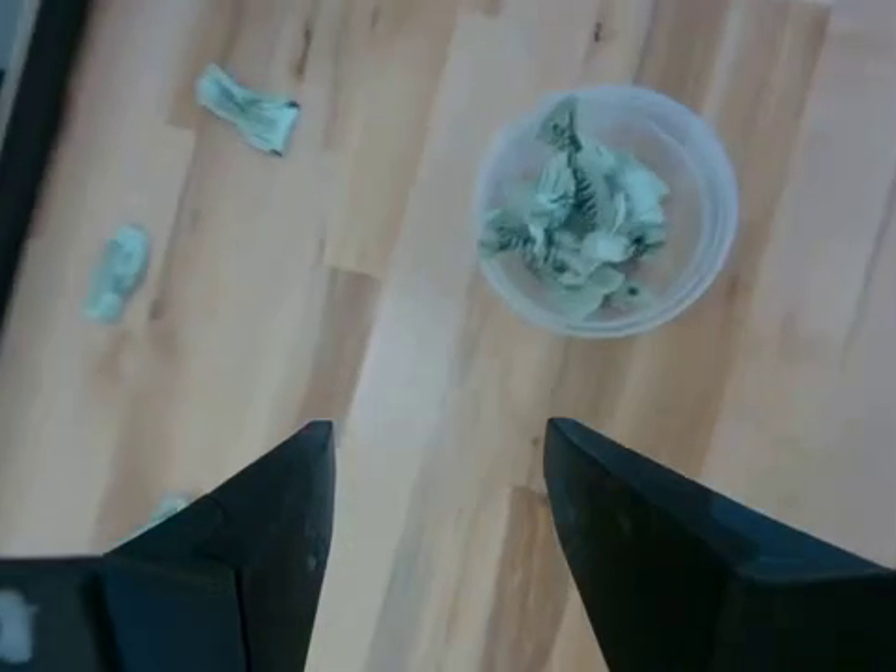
Operator: Lateral shift needed to align the end effector with the pale green sachet near <264, 114>?
Robot: 8.1 cm to the left, roughly.
Operator: If the end effector travels 40 cm straight along where it's pointed, does it stop short of the pale green sachet near <264, 114>? Write 1 for yes and 0 for no.
Robot: 0
